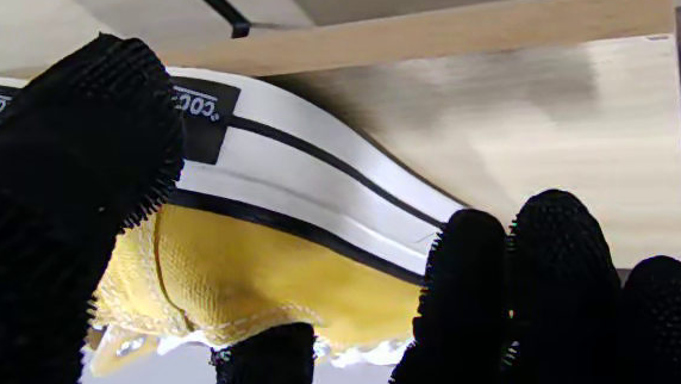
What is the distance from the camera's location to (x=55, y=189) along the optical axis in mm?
70

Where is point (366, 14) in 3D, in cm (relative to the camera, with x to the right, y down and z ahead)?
(1.7, -11.5, 41.3)

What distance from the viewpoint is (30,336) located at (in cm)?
6.4

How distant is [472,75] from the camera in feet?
0.39

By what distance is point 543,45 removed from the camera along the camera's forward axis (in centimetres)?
11.0

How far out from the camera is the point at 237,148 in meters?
0.13

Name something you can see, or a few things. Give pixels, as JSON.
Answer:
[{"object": "yellow shoe", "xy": [256, 265]}]

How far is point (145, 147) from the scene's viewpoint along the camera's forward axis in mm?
80

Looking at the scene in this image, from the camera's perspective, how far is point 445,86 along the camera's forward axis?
4.82 inches

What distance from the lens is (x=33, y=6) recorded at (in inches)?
19.62
